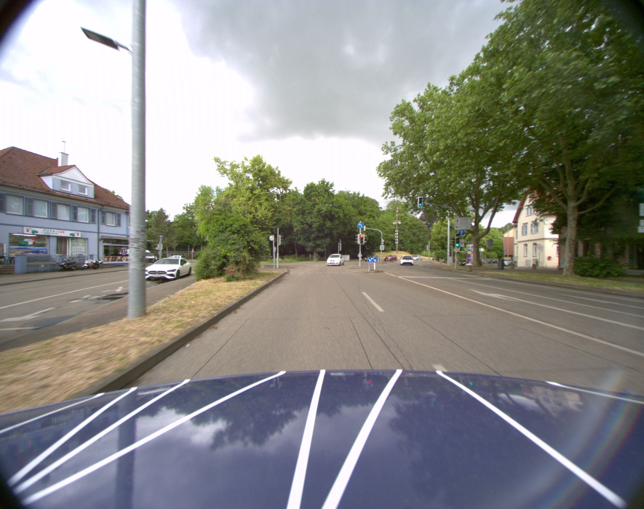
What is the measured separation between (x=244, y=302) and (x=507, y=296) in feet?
31.9

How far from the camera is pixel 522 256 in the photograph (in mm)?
40114

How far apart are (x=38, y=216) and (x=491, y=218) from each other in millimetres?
43672

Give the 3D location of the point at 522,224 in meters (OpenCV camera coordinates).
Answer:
(35.40, -5.78, 40.16)

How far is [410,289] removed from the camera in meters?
9.96

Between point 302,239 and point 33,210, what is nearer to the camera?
point 33,210

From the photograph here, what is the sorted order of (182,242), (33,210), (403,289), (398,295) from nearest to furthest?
(398,295), (403,289), (33,210), (182,242)

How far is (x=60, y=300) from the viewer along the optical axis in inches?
343

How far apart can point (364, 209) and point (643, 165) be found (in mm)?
42503

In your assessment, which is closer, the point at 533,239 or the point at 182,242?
the point at 533,239

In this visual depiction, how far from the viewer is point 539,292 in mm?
9897

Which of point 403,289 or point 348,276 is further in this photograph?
point 348,276

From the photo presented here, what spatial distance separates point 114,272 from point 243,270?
18.1 metres

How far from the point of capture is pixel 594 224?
15.5 meters

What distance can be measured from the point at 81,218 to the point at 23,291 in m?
18.9

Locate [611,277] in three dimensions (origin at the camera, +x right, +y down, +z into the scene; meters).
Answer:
(18.45, 1.29, 14.47)

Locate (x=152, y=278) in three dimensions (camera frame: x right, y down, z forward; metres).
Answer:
(-10.54, 1.32, 13.95)

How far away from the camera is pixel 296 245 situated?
2860 inches

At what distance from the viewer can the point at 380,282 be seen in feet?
41.0

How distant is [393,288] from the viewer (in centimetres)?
1043

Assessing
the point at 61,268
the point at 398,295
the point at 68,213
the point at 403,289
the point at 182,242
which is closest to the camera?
the point at 398,295

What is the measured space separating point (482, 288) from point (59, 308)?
16.6 metres

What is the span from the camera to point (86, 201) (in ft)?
79.1
